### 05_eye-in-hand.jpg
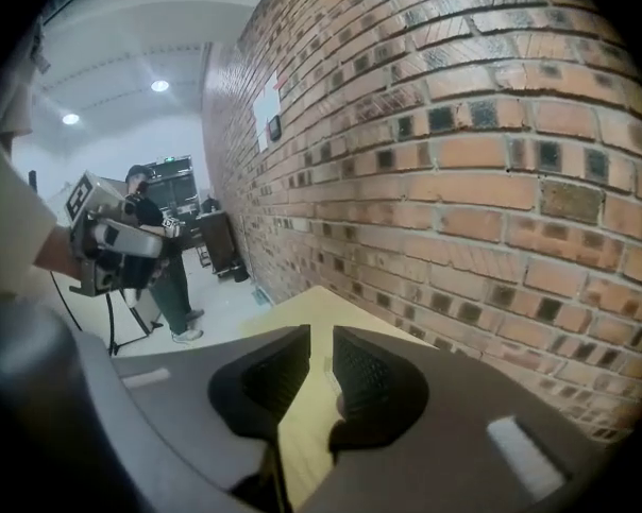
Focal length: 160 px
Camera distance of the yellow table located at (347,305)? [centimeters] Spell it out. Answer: fifty-five centimetres
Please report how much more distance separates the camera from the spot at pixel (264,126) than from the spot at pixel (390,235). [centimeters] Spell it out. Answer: twenty-seven centimetres
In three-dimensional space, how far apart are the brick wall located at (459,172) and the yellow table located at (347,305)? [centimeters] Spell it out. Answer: forty-nine centimetres
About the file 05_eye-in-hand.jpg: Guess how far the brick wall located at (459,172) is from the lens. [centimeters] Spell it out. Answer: twenty centimetres
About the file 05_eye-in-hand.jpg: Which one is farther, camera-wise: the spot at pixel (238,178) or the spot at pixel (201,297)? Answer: the spot at pixel (201,297)
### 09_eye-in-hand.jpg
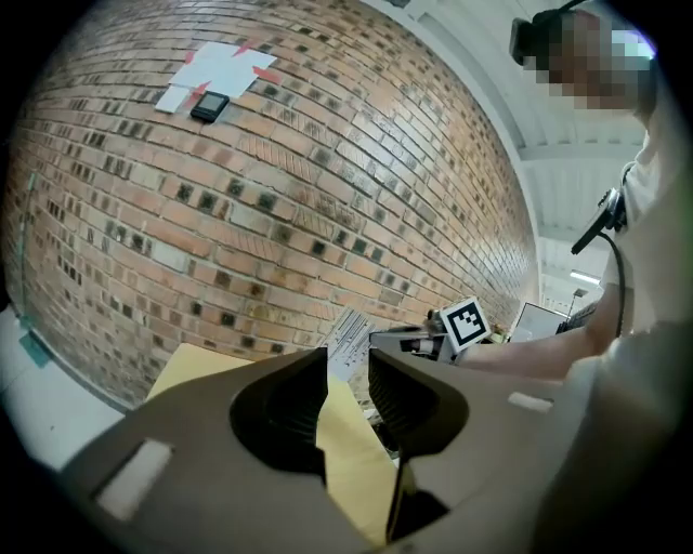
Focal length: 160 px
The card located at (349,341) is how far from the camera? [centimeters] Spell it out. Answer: twenty-nine centimetres
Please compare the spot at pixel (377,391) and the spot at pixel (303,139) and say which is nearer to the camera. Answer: the spot at pixel (377,391)
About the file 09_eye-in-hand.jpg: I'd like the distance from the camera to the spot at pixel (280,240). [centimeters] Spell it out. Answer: forty-three centimetres
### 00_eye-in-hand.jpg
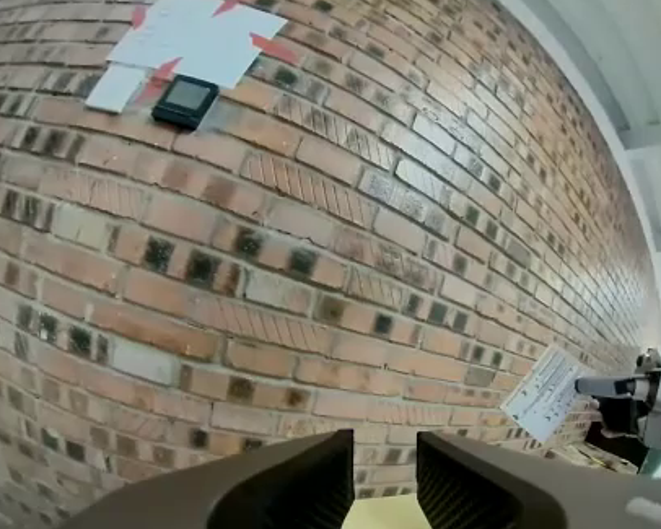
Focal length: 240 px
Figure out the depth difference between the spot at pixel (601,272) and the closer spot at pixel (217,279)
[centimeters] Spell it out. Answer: thirty-two centimetres
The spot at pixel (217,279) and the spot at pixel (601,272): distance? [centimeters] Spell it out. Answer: one hundred forty-four centimetres
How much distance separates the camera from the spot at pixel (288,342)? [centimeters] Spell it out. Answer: forty-two centimetres
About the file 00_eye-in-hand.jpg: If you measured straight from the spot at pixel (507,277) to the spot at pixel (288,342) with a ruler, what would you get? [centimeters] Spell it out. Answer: fifty-six centimetres
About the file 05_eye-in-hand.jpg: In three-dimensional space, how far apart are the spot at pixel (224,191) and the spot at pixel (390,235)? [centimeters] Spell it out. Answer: two hundred fifty-five centimetres
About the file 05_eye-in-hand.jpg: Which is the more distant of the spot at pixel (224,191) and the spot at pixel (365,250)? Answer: the spot at pixel (224,191)
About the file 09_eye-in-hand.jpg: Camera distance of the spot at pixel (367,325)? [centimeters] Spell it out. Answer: twenty-nine centimetres
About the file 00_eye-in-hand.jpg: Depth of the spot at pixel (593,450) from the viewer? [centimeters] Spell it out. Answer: sixty-two centimetres
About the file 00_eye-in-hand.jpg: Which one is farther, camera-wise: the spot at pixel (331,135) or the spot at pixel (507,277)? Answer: the spot at pixel (507,277)
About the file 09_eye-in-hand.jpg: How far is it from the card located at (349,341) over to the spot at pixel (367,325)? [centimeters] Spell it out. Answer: five centimetres
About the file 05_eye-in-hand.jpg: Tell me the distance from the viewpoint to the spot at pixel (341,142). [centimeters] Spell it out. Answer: thirty-six centimetres
